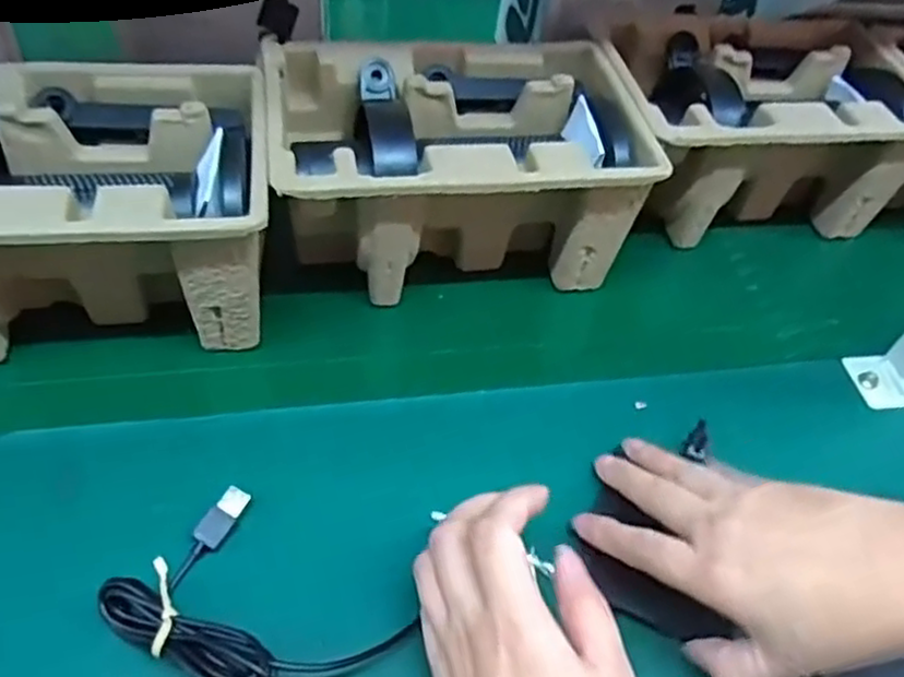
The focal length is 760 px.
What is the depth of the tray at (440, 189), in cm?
48.4
